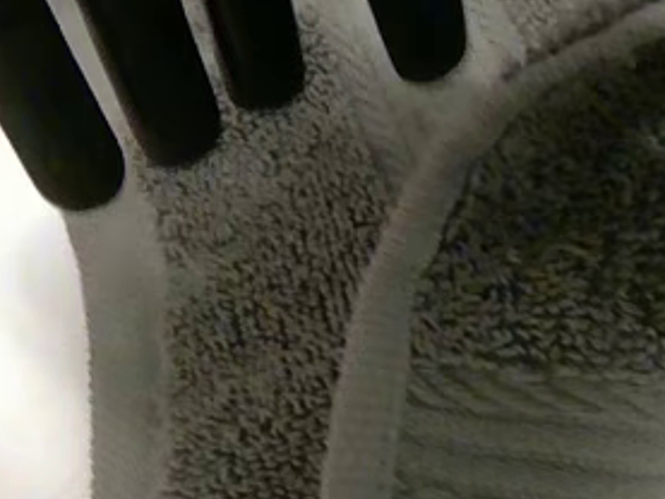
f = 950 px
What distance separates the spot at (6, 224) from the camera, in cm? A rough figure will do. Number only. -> 25
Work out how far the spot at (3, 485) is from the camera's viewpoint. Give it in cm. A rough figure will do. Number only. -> 19
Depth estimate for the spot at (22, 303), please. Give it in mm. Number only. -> 227
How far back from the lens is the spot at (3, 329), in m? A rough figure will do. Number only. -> 0.22
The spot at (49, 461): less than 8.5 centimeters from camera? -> no
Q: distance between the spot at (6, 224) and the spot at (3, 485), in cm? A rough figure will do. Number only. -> 8
